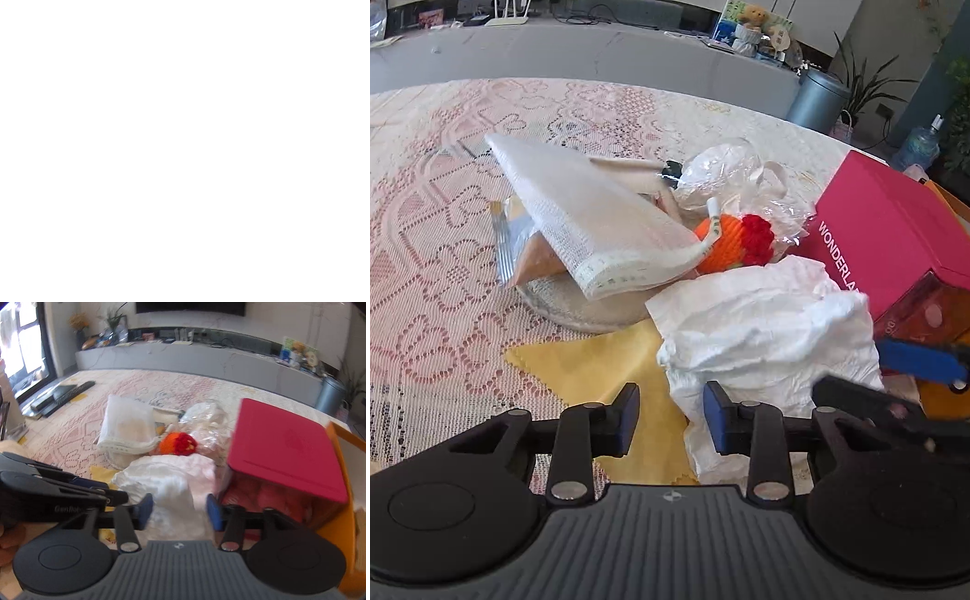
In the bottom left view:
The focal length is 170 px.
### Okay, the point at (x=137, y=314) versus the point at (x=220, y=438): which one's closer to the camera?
The point at (x=220, y=438)

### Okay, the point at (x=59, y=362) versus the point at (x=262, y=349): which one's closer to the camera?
The point at (x=262, y=349)

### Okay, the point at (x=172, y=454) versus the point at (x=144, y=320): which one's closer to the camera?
The point at (x=172, y=454)

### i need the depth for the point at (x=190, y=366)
1.55 m

